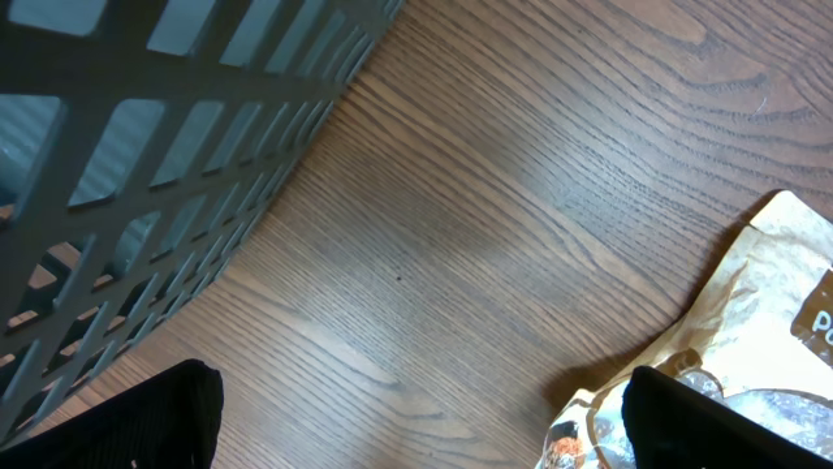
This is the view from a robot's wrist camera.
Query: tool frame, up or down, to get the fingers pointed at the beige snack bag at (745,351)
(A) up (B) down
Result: (B) down
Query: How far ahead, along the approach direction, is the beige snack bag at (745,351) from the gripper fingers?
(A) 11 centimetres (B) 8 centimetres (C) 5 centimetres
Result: (A) 11 centimetres
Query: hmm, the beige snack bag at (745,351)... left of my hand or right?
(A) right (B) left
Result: (A) right
